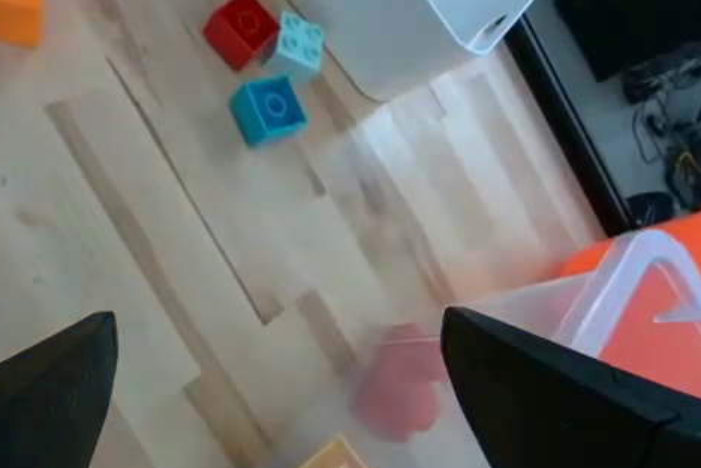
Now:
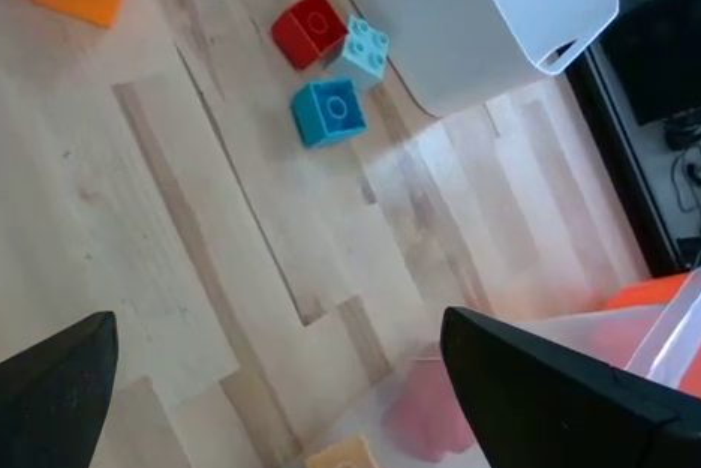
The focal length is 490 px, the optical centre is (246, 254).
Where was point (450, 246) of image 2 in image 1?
[404, 229]
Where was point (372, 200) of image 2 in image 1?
[321, 192]
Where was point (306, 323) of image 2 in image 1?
[265, 322]
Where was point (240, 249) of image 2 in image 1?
[191, 256]
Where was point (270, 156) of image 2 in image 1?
[214, 160]
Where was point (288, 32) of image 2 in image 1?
[219, 34]
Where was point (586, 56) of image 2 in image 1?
[523, 25]
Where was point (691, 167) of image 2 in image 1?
[651, 118]
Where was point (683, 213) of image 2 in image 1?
[647, 164]
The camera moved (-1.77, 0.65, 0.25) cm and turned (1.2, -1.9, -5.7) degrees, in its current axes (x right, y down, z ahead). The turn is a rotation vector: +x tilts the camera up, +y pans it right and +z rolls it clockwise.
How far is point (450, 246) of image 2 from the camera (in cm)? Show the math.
Match in image 1: (404, 229)
Lens distortion: small
With the camera's turn undone = (404, 229) rotated by (-1.2, 1.9, 5.7) degrees = (423, 256)
Disparity in x = 423 - 450 = -27 px
Pixels from centre = 423 - 246 = 177 px
Depth = (focal length · move right - pixels from centre · move ahead) / disparity = (490 · (-1.77) - 177 · 0.25) / (-27) = (-867.3 - 44.25) / (-27) = -911.55 / (-27) = 33.8 cm
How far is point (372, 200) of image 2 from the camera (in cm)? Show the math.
Match in image 1: (321, 192)
Lens distortion: small
With the camera's turn undone = (321, 192) rotated by (-1.2, 1.9, 5.7) degrees = (343, 211)
Disparity in x = 343 - 372 = -29 px
Pixels from centre = 343 - 246 = 97 px
Depth = (focal length · move right - pixels from centre · move ahead) / disparity = (490 · (-1.77) - 97 · 0.25) / (-29) = (-867.3 - 24.25) / (-29) = -891.55 / (-29) = 30.7 cm
